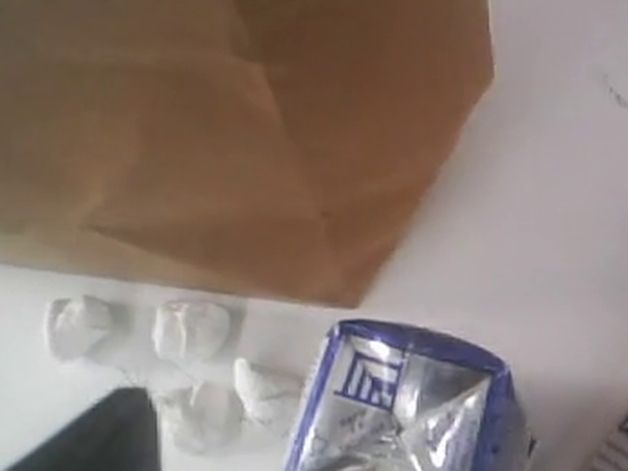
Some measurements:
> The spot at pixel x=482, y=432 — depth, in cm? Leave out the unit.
19.3
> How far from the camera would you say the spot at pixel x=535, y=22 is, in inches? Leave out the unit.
13.4
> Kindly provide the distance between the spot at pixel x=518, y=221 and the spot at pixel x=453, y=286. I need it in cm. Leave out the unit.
3.3
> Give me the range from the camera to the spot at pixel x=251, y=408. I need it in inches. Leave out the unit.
12.5
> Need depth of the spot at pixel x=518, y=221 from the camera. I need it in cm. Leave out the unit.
31.3
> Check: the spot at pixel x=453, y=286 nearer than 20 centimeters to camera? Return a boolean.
False
